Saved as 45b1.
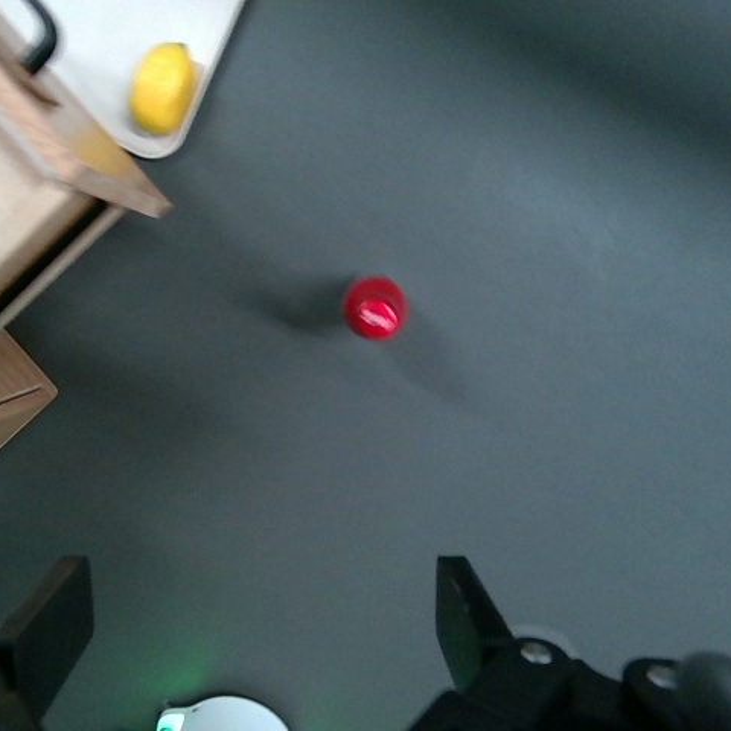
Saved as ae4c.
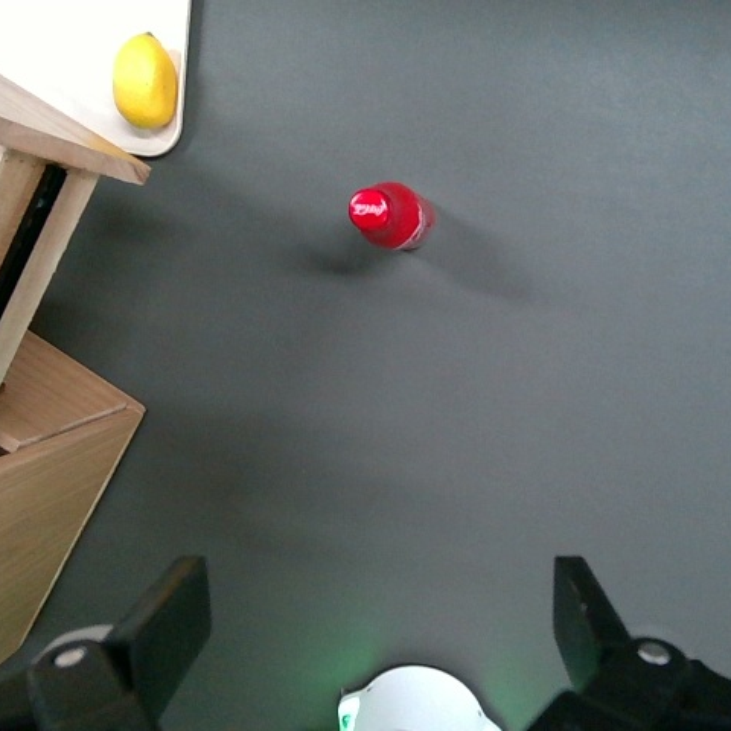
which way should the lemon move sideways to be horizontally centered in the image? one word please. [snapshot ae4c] right
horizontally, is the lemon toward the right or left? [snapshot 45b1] left
